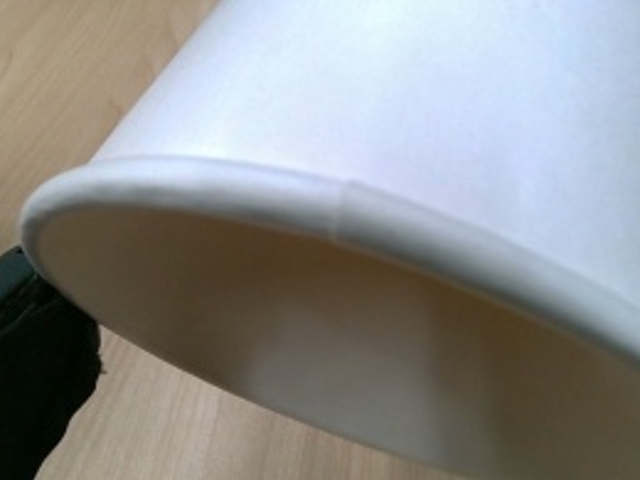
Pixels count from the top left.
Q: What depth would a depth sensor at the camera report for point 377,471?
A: around 17.2cm
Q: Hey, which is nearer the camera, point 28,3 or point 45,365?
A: point 45,365
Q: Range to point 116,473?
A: around 17.2cm
